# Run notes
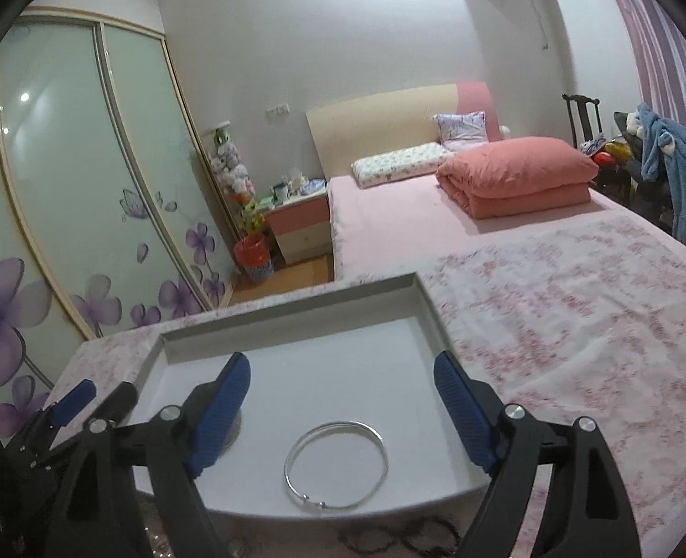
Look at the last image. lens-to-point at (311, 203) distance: 72.0in
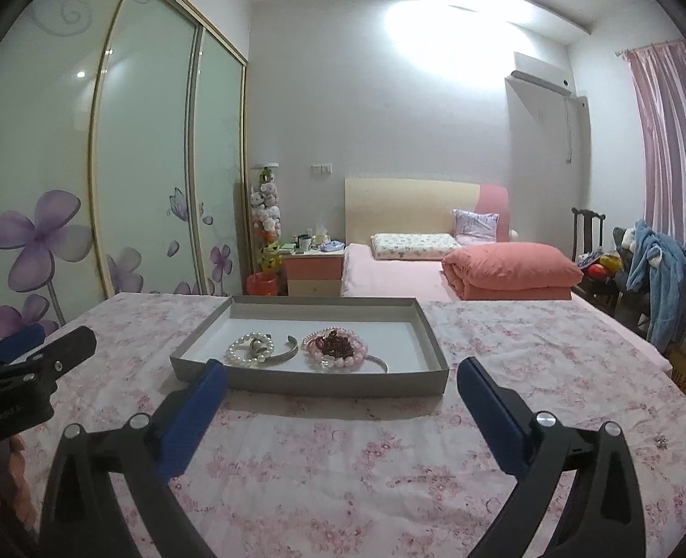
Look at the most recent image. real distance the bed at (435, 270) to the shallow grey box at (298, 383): 61.1in
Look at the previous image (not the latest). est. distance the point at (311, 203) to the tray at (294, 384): 67.3in
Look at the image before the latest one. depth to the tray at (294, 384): 9.3in
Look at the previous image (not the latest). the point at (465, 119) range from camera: 66.7in
